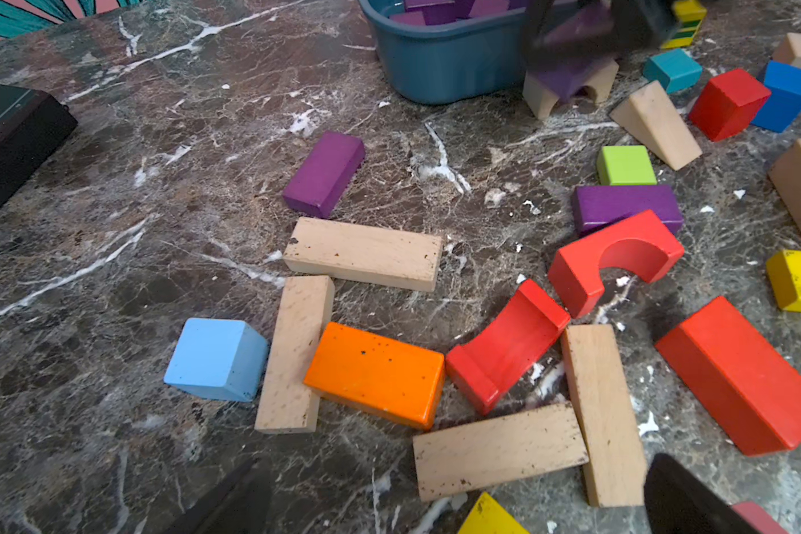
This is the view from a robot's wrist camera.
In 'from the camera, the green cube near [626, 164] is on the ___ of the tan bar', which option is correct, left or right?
right
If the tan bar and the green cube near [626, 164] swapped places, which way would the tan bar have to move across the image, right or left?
right
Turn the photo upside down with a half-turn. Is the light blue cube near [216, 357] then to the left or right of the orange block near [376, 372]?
right
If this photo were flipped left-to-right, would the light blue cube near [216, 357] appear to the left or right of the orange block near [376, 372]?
right
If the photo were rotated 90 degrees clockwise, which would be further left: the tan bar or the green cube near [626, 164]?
the tan bar
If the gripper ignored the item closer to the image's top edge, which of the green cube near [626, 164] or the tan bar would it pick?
the tan bar
